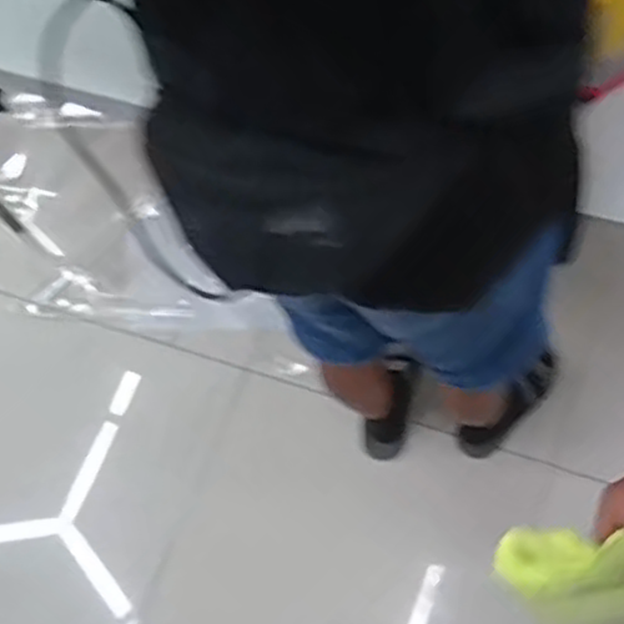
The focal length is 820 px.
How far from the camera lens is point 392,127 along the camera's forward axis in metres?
0.580

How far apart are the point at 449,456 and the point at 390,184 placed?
3.185 ft

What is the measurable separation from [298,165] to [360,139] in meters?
0.048

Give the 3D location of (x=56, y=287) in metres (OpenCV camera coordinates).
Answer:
(-0.513, -0.044, 1.774)

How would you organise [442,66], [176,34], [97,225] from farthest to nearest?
1. [97,225]
2. [176,34]
3. [442,66]

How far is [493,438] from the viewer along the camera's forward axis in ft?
4.783

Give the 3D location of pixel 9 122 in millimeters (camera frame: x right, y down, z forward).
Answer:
(-597, -372, 1787)

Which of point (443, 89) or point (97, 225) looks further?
point (97, 225)

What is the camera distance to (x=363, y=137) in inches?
23.10

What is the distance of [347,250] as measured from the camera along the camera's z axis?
2.002 ft

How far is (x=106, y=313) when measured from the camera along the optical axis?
5.673ft

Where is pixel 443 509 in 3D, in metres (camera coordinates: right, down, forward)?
(0.255, 0.384, 1.551)

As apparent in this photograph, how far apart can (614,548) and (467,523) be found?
966mm

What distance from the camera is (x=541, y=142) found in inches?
25.05

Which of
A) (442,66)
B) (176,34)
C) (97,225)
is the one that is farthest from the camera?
(97,225)

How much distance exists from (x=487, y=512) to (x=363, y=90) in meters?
1.084

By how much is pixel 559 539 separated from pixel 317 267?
297mm

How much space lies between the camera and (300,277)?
2.176ft

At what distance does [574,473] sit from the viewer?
1428 millimetres

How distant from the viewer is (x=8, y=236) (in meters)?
1.787

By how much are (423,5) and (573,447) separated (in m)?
1.068

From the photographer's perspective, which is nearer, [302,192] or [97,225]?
[302,192]
